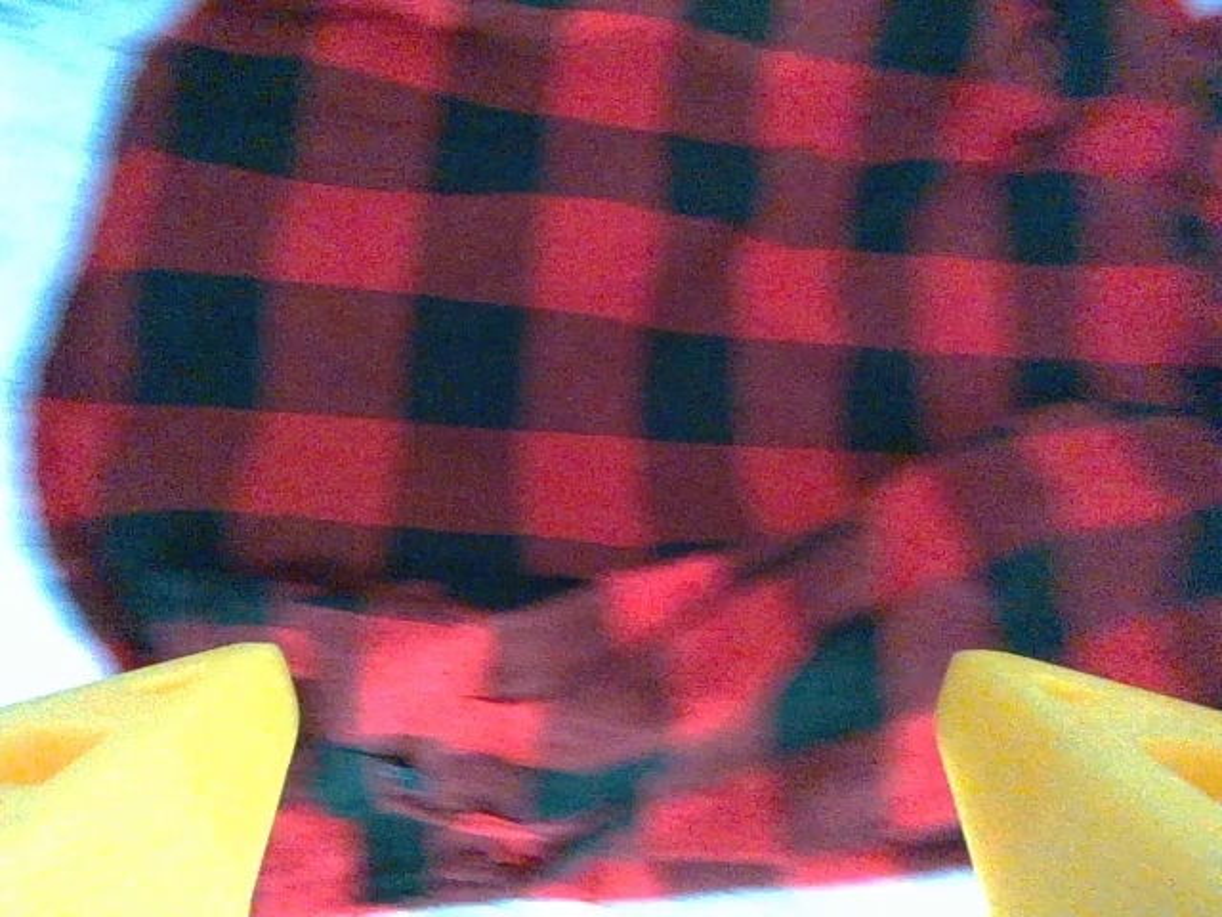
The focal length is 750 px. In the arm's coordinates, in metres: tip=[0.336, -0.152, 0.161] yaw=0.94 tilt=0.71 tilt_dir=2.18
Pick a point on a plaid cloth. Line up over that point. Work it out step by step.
Plaid cloth: pixel (625, 377)
Spot straight below the gripper: (510, 626)
Error right in the picture ≈ 0.042 m
Error up in the picture ≈ 0.080 m
Picture right, in the arm's axes = (cos(yaw), sin(yaw)) = (cos(0.94), sin(0.94)) = (0.590, 0.808)
Picture up, in the arm's axes = (-sin(yaw), cos(yaw)) = (-0.808, 0.590)
Move = error right * picture right + error up * picture up = 0.042 * (0.590, 0.808) + 0.080 * (-0.808, 0.590) = (-0.040, 0.081) m
Goal = tip + move = (0.336, -0.152) + (-0.040, 0.081) = (0.296, -0.071) m
Distance to move = sqrt((-0.040)^2 + 0.081^2) = 0.090 m
Lined up to begin with (within 0.02 m)? 0.090 >= 0.02, so no
